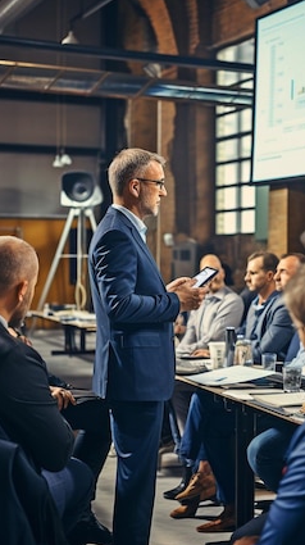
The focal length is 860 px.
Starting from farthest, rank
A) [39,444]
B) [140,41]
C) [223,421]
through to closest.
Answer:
[140,41], [223,421], [39,444]

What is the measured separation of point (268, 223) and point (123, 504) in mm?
6567

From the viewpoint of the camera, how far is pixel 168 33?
11.7 meters

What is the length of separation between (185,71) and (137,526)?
31.6ft

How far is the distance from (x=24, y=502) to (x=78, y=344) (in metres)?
10.3

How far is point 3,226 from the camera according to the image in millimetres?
14147

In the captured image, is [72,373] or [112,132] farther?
[112,132]

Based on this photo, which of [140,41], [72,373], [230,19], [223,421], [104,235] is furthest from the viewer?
[140,41]

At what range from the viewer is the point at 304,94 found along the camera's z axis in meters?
5.09

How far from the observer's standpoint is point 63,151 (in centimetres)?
1395

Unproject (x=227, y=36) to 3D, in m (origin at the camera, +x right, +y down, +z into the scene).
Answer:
(0.97, -3.05, 10.93)

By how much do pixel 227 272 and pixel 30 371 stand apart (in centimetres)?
430

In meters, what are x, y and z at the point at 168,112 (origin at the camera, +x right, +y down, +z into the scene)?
(0.22, -2.26, 12.02)

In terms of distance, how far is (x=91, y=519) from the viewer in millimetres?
3858

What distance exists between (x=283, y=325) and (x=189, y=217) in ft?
24.8

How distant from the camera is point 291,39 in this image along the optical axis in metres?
5.18

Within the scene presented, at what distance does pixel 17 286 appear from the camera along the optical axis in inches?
90.4

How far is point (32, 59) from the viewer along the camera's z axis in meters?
13.2

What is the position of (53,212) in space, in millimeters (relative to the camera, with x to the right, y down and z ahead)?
(-1647, -1001, 14266)

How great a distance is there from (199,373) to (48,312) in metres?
6.60

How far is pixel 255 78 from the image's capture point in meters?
5.49

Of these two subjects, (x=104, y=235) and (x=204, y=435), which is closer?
(x=104, y=235)

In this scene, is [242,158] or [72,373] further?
[242,158]
